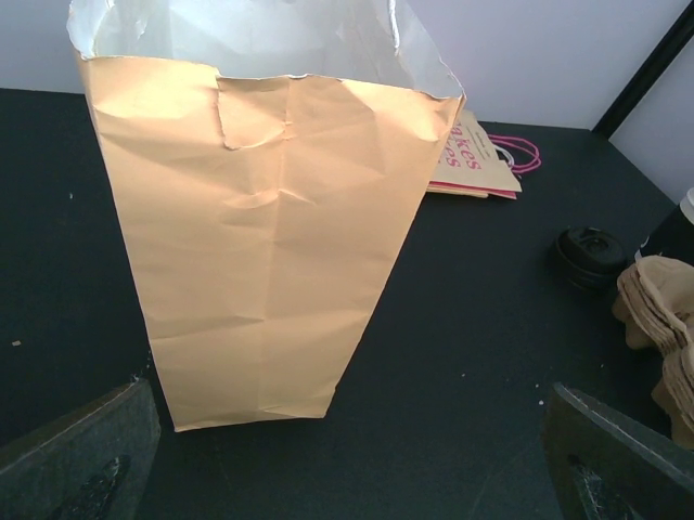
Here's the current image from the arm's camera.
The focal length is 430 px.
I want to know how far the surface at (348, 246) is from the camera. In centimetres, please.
18 centimetres

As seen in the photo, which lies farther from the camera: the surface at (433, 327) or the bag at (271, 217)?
the surface at (433, 327)

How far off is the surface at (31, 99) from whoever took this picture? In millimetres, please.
499 millimetres

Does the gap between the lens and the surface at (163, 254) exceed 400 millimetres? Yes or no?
no

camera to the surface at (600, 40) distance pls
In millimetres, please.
729 millimetres

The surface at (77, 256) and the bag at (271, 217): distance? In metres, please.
0.31 metres

